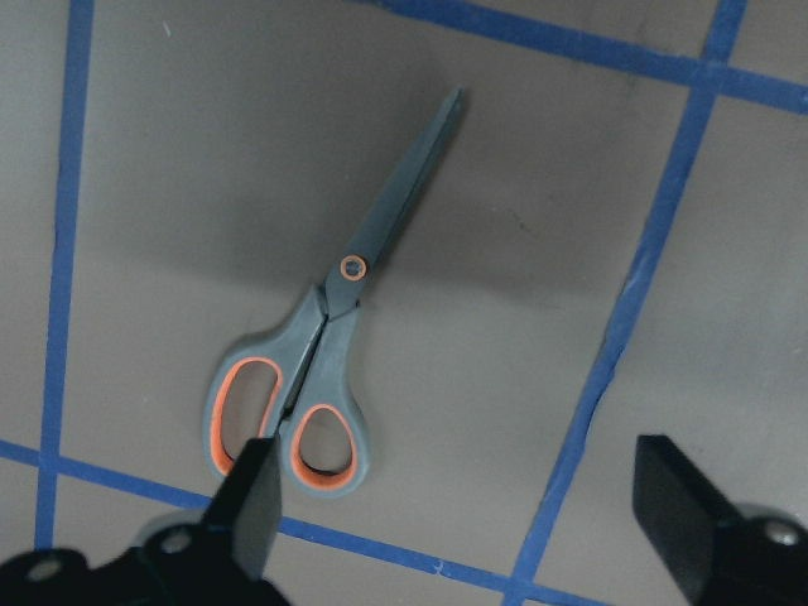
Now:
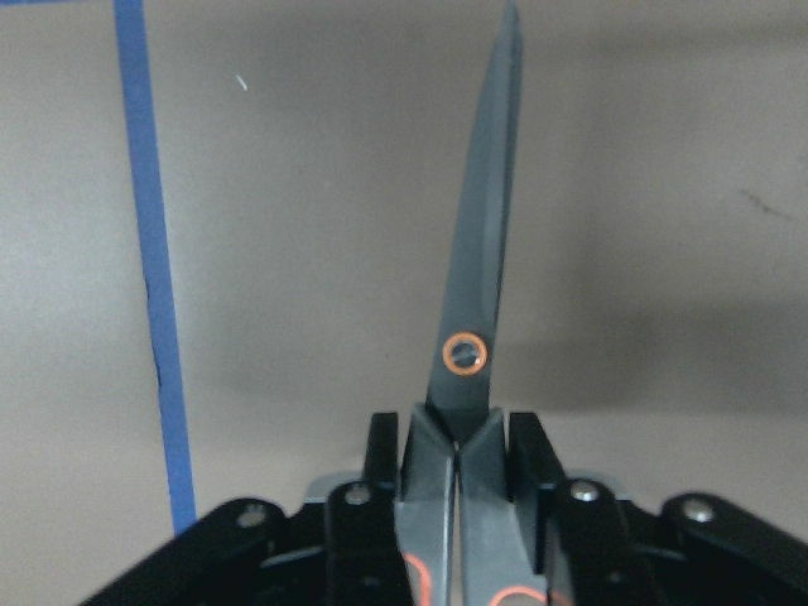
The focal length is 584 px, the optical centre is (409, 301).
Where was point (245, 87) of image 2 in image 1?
[169, 34]
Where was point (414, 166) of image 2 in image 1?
[285, 129]
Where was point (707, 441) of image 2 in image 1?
[451, 379]
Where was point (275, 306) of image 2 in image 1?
[159, 208]
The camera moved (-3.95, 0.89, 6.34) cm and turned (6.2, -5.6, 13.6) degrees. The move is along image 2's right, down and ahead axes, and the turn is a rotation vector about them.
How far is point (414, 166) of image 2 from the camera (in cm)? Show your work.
Same point in image 1: (285, 129)
Lens distortion: small
With the camera's turn undone = (285, 129) rotated by (-6.2, 5.6, -13.6) degrees = (317, 223)
Parallax in x = 317 - 414 = -97 px
Pixels from centre = 317 - 409 = -92 px
Depth = (focal length * move right - pixels from centre * move ahead) / parallax = (584 * (-3.95) - (-92) * 6.34) / (-97) = (-2306.8 - (-583.28)) / (-97) = -1723.52 / (-97) = 17.8 cm
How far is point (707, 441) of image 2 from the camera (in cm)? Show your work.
Same point in image 1: (451, 379)
Lens distortion: small
With the camera's turn undone = (451, 379) rotated by (-6.2, 5.6, -13.6) degrees = (535, 426)
Parallax in x = 535 - 707 = -172 px
Pixels from centre = 535 - 409 = 126 px
Depth = (focal length * move right - pixels from centre * move ahead) / parallax = (584 * (-3.95) - 126 * 6.34) / (-172) = (-2306.8 - 798.84) / (-172) = -3105.64 / (-172) = 18.1 cm
